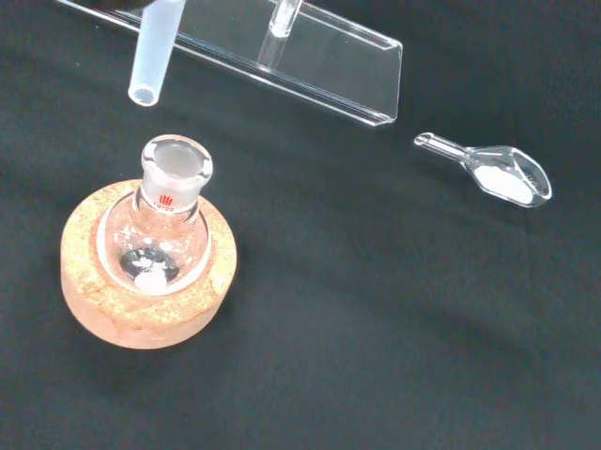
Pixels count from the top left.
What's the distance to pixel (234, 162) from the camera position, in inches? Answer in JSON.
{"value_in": 13.8}

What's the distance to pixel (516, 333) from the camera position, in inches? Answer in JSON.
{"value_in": 14.0}

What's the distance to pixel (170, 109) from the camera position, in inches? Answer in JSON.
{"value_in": 14.0}

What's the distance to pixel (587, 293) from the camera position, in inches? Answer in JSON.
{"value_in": 15.6}

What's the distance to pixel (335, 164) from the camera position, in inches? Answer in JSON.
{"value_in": 14.9}

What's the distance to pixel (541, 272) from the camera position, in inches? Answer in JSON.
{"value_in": 15.4}

